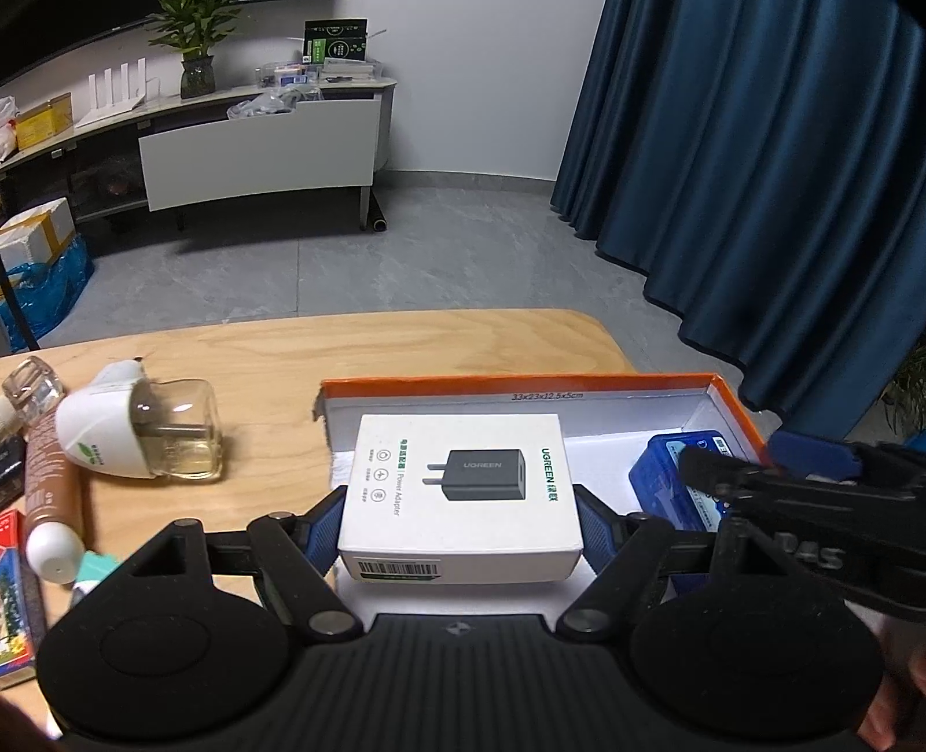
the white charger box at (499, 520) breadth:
71 millimetres.
